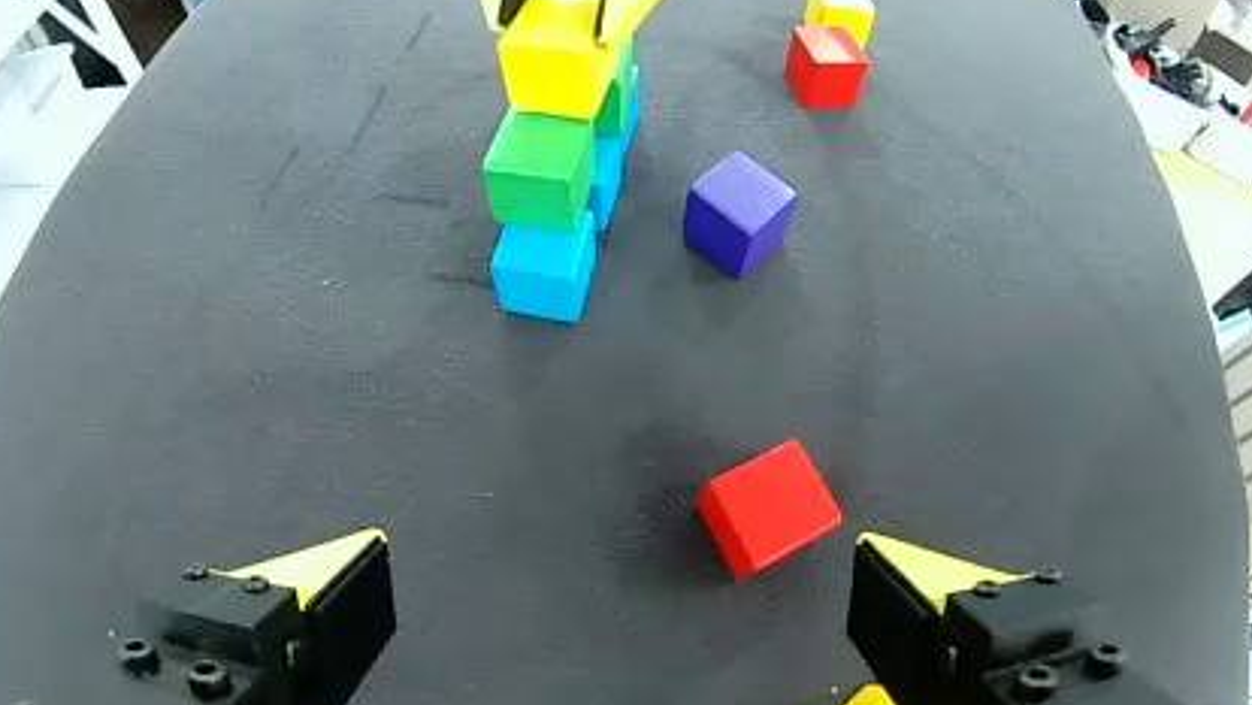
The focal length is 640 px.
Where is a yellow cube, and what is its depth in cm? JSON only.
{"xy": [560, 71], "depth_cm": 19.0}
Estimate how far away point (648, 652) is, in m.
0.18
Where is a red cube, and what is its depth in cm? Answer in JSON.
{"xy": [766, 506], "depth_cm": 17.3}
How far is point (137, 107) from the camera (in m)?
0.31
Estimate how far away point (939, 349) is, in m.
0.23
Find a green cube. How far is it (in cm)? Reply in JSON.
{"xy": [539, 161], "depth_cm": 19.9}
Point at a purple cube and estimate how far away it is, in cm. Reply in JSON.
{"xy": [742, 207], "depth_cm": 22.6}
